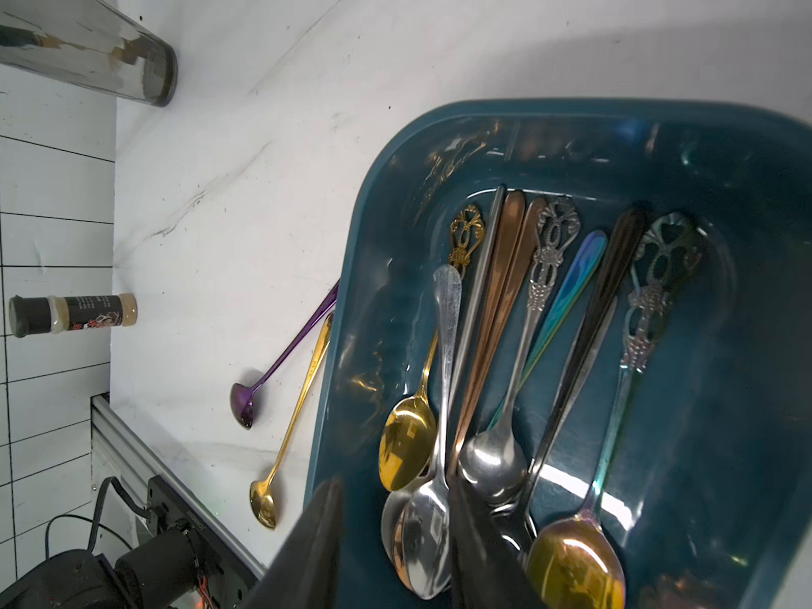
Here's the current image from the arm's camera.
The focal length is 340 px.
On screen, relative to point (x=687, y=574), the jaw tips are higher.
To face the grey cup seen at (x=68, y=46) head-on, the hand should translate 11 inches left and 6 inches up.
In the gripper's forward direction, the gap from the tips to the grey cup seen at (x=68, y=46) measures 11 inches.
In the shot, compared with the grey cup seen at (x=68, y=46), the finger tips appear lower.
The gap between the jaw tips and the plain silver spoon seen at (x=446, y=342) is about 4 inches.
